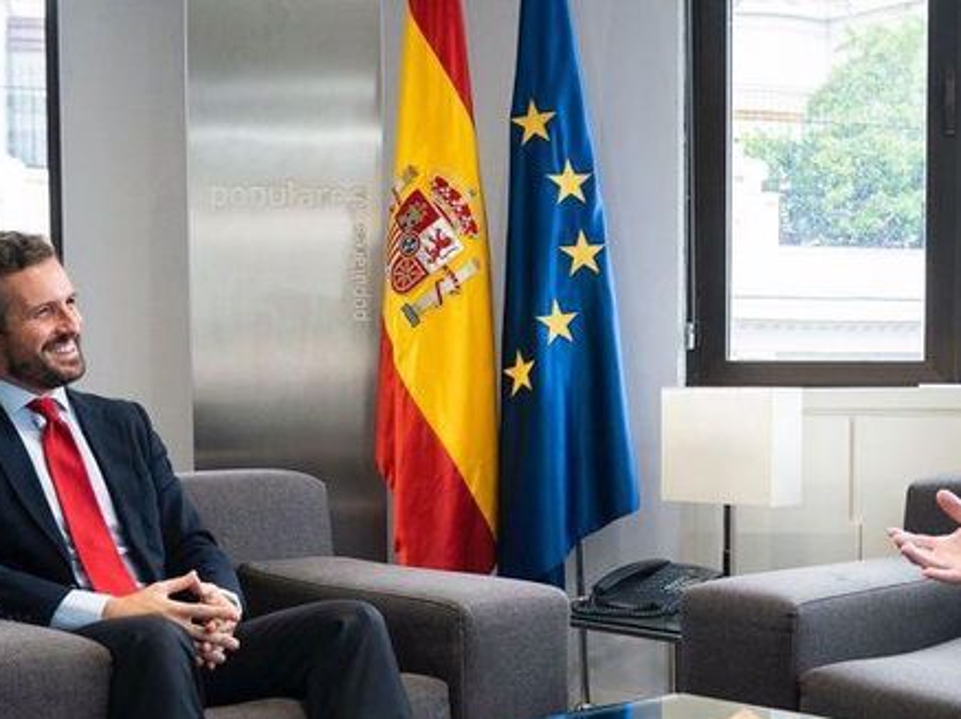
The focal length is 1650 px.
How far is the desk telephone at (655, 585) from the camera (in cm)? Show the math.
Edges: (573, 610), (719, 575)
Actual span parallel to the image plane ≈ 33.3 cm
Apparent span = √((719 - 573)² + (610 - 575)²) = 150 px
Depth = focal length · actual span / apparent span = 1650 · 33.3 / 150 = 366.3 cm
